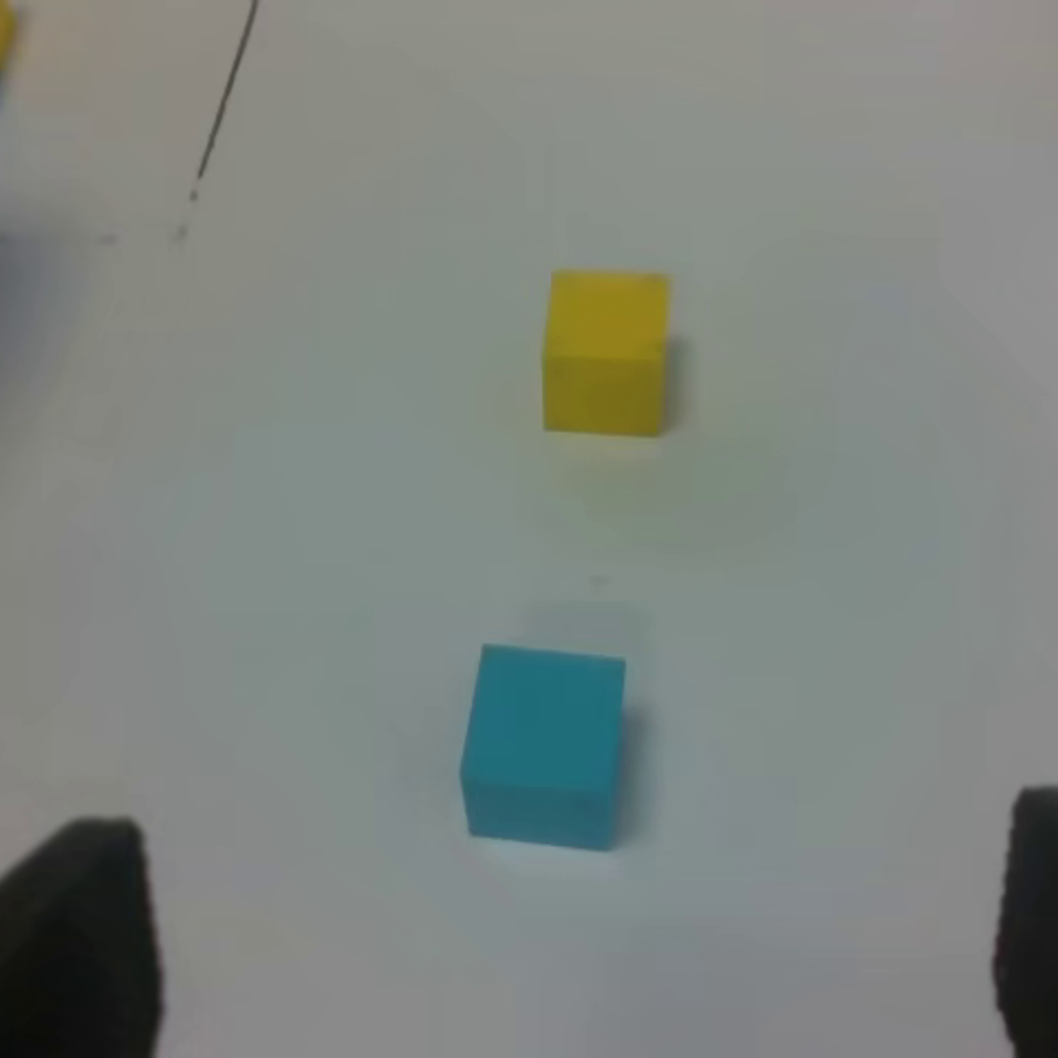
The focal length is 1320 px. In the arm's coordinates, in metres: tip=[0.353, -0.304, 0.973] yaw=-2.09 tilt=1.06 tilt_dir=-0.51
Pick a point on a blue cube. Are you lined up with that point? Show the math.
Blue cube: pixel (543, 743)
Spot straight below the gripper: below the picture
Gap right in the picture ~ 0.000 m
Gap up in the picture ~ 0.119 m
Picture right, in the arm's axes = (cos(yaw), sin(yaw)) = (cos(-2.09), sin(-2.09)) = (-0.496, -0.868)
Picture up, in the arm's axes = (-sin(yaw), cos(yaw)) = (0.868, -0.496)
Move = gap right * picture right + gap up * picture up = 0.000 * (-0.496, -0.868) + 0.119 * (0.868, -0.496) = (0.103, -0.059) m
Target = tip + move = (0.353, -0.304) + (0.103, -0.059) = (0.456, -0.363) m
Length of the move = sqrt(0.103**2 + (-0.059)**2) = 0.119 m
Lined up (within 0.02 m)? 0.119 >= 0.02, so no
